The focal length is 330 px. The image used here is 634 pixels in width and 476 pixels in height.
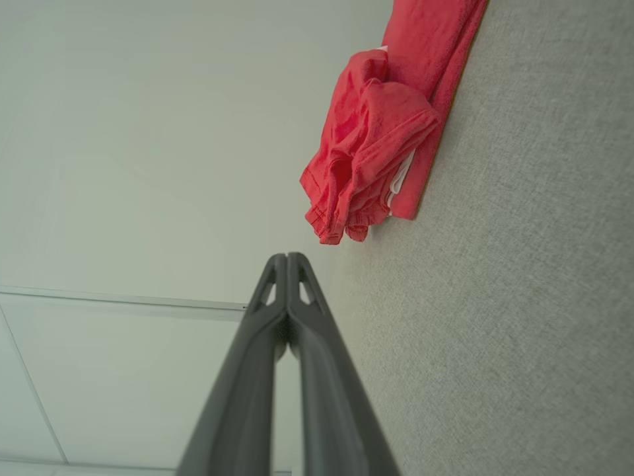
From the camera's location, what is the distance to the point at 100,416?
0.961 m

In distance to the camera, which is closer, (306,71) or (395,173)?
(395,173)

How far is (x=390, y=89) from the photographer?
230 mm

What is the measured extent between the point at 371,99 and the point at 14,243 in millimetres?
871

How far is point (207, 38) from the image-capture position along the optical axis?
1.792 ft

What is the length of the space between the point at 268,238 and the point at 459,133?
61.0 cm

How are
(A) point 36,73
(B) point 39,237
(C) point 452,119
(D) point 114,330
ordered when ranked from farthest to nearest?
(D) point 114,330
(B) point 39,237
(A) point 36,73
(C) point 452,119

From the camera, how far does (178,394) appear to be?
97.6 cm

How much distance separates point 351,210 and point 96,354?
0.930 metres

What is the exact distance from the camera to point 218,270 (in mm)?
807

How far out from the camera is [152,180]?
66.6cm

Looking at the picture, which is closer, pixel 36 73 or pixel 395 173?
pixel 395 173

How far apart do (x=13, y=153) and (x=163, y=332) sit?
550 millimetres

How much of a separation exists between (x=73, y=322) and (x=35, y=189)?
37.4cm

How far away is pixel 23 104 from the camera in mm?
535

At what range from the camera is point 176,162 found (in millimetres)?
664

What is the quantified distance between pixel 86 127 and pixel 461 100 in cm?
66.5

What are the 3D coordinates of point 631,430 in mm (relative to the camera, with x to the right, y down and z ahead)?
(97, 59, 106)

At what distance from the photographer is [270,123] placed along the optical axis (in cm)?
65.4

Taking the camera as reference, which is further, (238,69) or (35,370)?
(35,370)

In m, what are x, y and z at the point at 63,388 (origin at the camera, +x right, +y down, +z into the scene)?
(-0.764, 0.458, 0.885)

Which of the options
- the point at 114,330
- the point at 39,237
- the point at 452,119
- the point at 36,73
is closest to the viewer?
the point at 452,119

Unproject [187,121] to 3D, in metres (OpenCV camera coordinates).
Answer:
(-0.259, -0.234, 0.624)
